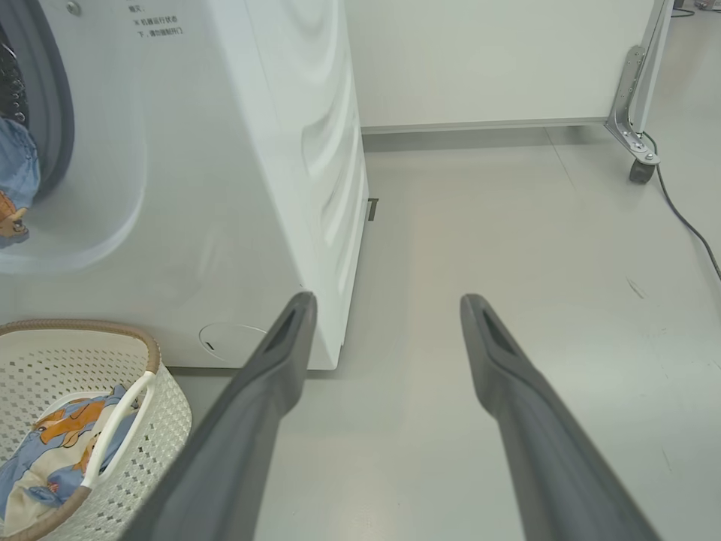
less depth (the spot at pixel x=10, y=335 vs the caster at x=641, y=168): spot at pixel x=10, y=335
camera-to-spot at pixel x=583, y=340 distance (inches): 20.5
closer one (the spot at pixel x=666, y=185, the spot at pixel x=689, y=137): spot at pixel x=666, y=185
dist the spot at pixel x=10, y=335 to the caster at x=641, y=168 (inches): 44.6
